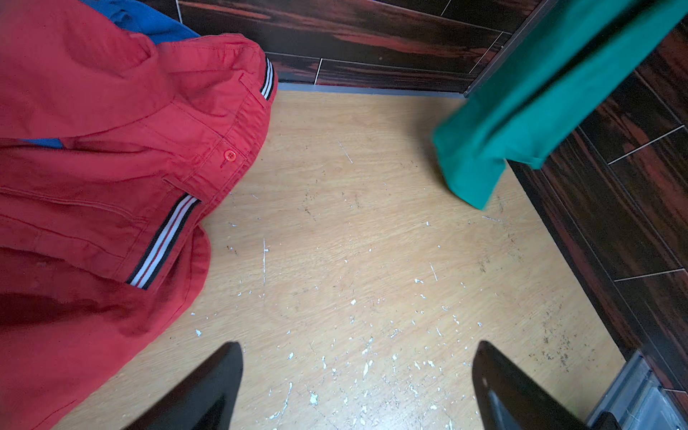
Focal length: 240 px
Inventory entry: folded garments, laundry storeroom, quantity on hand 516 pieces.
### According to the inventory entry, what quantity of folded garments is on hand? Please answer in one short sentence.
The quantity on hand is 516 pieces.

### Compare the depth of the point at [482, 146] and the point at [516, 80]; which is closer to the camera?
point at [516, 80]

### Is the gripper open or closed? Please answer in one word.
Open

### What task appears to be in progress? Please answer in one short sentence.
The task appears to be the handling of clothing on a wooden surface.

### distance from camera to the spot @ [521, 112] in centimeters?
39.3

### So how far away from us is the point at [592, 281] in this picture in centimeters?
57.2

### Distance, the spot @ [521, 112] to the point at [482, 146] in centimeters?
7.4

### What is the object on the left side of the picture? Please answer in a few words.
A red garment with striped trim

